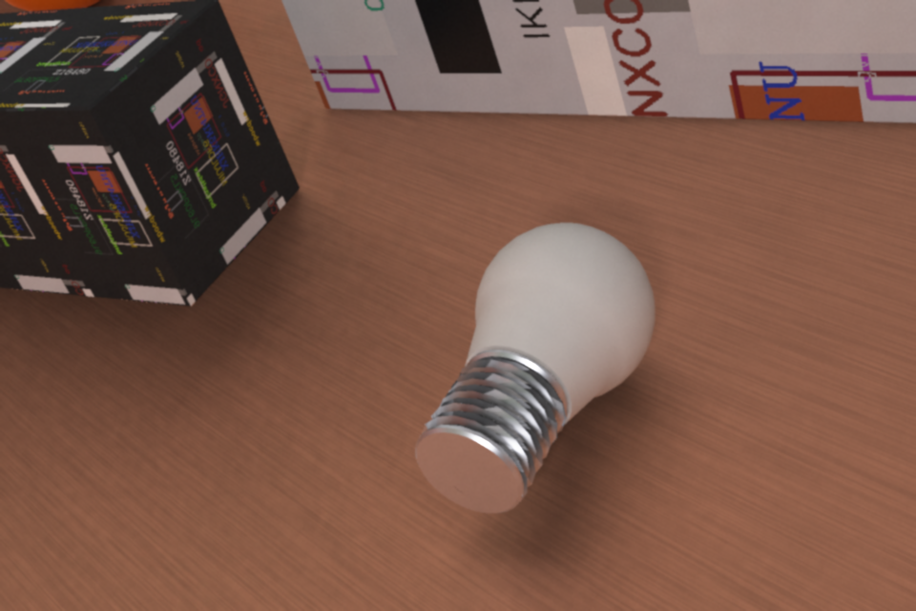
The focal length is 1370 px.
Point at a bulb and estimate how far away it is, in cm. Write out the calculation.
Position in the image: (535, 360)
Endpoints: (424, 475), (623, 245)
Apparent size = sqrt((623 - 424)^2 + (475 - 245)^2) = 304 px
Physical size: about 7.0 cm
Distance = focal length * physical size / apparent size = 1370 * 7.0 / 304 = 31.5 cm
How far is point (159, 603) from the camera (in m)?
0.314
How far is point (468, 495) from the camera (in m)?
0.290
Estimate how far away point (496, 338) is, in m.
0.297
